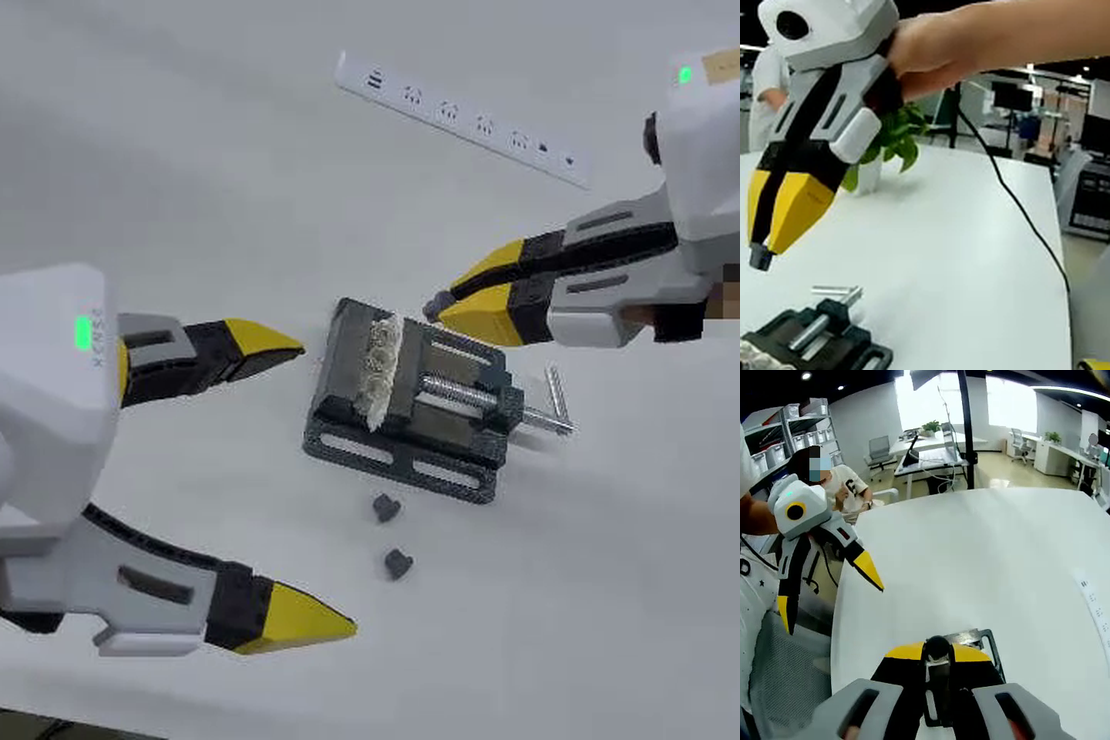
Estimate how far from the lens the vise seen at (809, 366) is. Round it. 22 cm.
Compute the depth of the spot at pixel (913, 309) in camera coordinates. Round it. 40 cm.
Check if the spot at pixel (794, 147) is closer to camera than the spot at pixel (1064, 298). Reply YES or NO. YES.
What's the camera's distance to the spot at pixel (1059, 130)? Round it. 596 cm.
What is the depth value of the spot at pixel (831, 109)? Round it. 20 cm.
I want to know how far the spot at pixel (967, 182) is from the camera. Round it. 119 cm.
